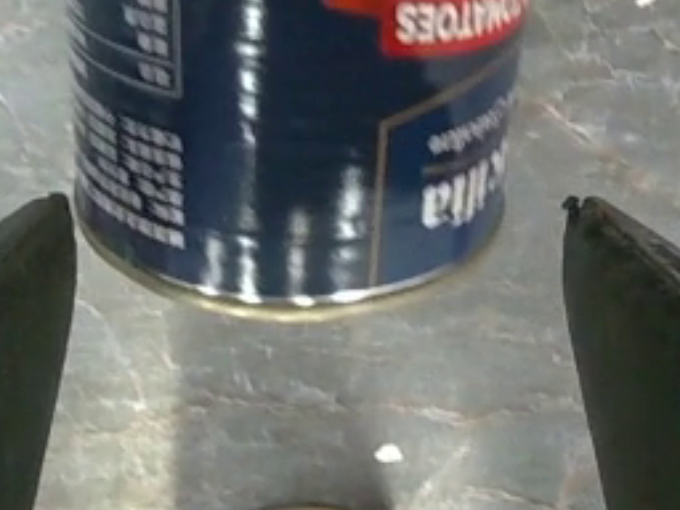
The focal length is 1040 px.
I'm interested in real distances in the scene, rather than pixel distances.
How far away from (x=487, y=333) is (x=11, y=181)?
0.118 metres

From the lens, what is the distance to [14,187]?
21.8cm

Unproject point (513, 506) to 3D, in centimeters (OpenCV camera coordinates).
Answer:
(4.8, 6.8, 29.5)

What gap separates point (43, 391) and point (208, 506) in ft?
0.501

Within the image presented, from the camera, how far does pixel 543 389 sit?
27.1 cm

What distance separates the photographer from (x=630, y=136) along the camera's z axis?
0.758 feet

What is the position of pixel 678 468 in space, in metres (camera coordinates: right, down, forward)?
(0.033, 0.021, 0.106)

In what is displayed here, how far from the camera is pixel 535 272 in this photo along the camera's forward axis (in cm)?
24.9

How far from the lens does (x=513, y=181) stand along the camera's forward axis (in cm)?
23.4

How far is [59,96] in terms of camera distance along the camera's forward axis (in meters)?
0.208

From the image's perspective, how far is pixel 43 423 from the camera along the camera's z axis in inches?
5.37

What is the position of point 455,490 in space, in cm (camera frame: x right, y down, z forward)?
(3.1, 6.2, 28.8)

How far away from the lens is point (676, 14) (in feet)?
0.705

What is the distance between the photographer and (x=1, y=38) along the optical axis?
0.653 feet
